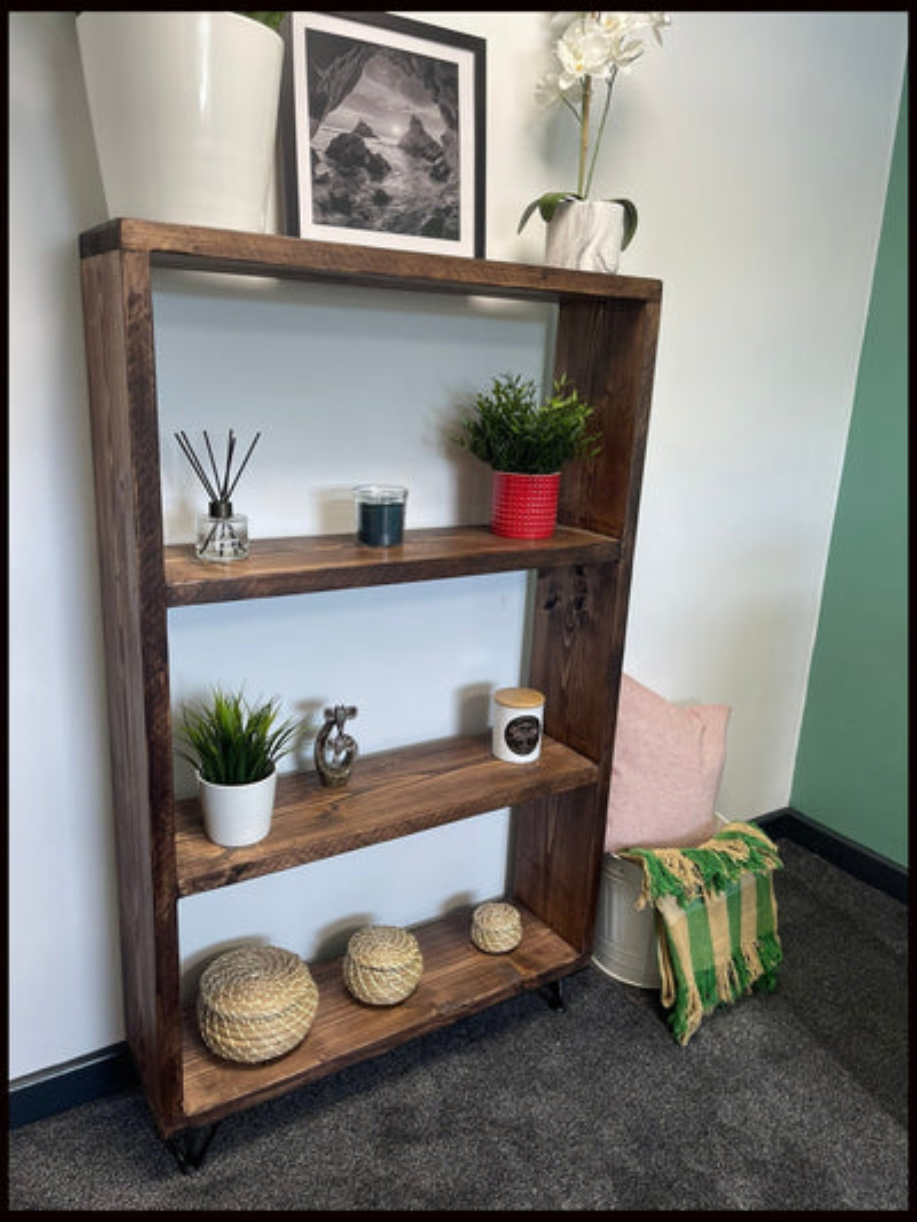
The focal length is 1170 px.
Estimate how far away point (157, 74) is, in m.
1.551
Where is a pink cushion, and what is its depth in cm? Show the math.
Location: (663, 771)
Edge pixels: (654, 847), (672, 705)
Apparent size = √((672 - 654)² + (847 - 705)²) = 143 px
Physical size ≈ 29.4 cm
Distance = focal length × physical size / apparent size = 1170 × 29.4 / 143 = 240.5 cm
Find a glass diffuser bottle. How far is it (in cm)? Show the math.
Location: (221, 512)
Edge pixels: (205, 429), (225, 562)
Apparent size = √((225 - 205)² + (562 - 429)²) = 134 px
Physical size ≈ 20.5 cm
Distance = focal length × physical size / apparent size = 1170 × 20.5 / 134 = 179.0 cm
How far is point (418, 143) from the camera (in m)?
1.882
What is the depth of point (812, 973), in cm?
250.8
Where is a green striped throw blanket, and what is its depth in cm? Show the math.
Location: (711, 920)
Edge pixels: (686, 1042), (727, 824)
Apparent size = √((727 - 686)² + (1042 - 824)²) = 222 px
Physical size ≈ 43.5 cm
Distance = focal length × physical size / apparent size = 1170 × 43.5 / 222 = 229.3 cm
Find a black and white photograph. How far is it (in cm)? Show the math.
Location: (386, 134)
Edge pixels: (349, 14), (420, 251)
Apparent size = √((420 - 349)² + (251 - 14)²) = 247 px
Physical size ≈ 38.7 cm
Distance = focal length × physical size / apparent size = 1170 × 38.7 / 247 = 183.3 cm
